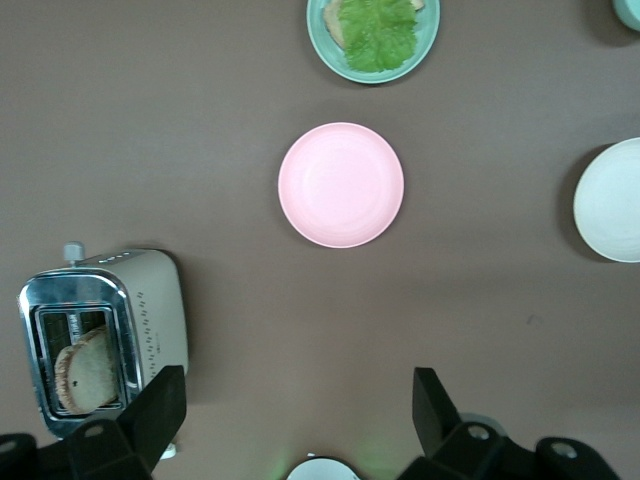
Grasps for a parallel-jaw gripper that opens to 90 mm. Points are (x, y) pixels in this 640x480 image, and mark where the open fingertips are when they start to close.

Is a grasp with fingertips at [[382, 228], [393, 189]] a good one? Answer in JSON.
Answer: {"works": false, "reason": "too_narrow"}

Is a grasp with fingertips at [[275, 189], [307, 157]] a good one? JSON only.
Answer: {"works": false, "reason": "slips"}

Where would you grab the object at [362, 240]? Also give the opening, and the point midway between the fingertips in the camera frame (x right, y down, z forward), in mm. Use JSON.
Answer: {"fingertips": [[324, 119], [331, 149]], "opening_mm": 48, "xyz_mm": [9, -177, 624]}

